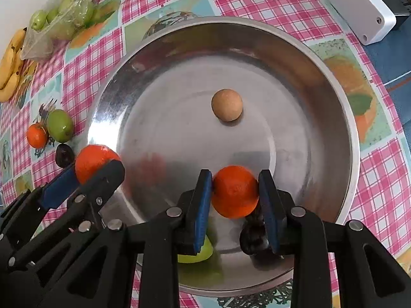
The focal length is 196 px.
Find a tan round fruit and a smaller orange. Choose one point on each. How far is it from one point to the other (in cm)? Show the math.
Tan round fruit: at (227, 104), depth ≈ 15.1 cm
Smaller orange: at (235, 191), depth ≈ 11.8 cm
Difference in the image plane ≈ 5.8 cm
Depth difference = 15.1 - 11.8 = 3.3 cm
Straight-line distance = sqrt(difference in the image plane^2 + depth difference^2) = sqrt(5.8^2 + 3.3^2) = 6.7 cm
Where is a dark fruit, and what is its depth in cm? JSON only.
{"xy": [253, 237], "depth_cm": 13.1}
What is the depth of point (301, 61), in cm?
14.7
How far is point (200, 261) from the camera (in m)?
0.14
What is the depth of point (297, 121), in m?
0.16
